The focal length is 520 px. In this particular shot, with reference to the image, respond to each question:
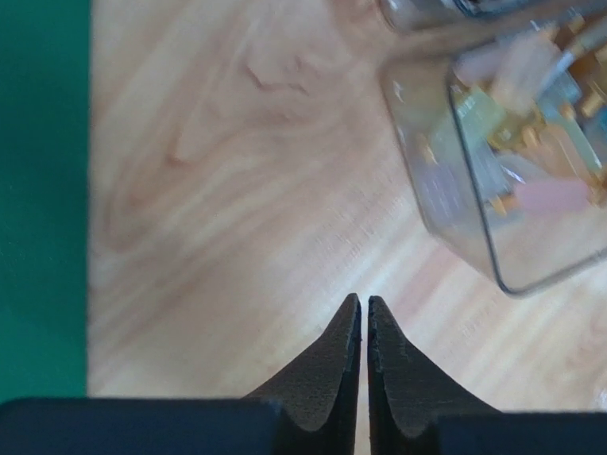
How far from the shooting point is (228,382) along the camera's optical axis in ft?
0.71

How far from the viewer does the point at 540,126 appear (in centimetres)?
18.8

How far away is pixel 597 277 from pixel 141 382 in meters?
0.21

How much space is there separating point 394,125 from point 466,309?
89 millimetres

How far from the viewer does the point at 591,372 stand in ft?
0.81

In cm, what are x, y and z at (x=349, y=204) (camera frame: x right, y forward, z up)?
(1.9, 20.5, 0.9)

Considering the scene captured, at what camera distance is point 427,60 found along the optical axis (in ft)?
0.62

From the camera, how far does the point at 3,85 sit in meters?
0.17

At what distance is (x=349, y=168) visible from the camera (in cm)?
20.1

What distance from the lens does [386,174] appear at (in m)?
0.20

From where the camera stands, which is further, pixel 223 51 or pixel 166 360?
pixel 166 360

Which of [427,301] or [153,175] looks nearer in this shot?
[153,175]

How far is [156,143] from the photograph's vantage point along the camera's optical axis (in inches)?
7.41

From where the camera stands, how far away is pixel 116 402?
0.04 metres

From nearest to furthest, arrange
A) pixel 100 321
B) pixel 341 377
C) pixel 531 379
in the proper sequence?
pixel 341 377
pixel 100 321
pixel 531 379

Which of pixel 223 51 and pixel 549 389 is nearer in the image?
pixel 223 51

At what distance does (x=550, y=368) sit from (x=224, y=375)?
15.7 cm

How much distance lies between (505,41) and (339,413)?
0.15 metres

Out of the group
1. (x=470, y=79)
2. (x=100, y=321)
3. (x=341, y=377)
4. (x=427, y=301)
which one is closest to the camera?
(x=341, y=377)

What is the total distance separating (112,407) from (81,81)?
0.541 feet

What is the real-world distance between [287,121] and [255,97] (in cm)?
1.4

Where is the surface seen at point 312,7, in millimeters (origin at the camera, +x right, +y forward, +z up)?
(4, 185, 77)

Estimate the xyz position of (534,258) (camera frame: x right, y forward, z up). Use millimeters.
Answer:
(106, 225, -14)
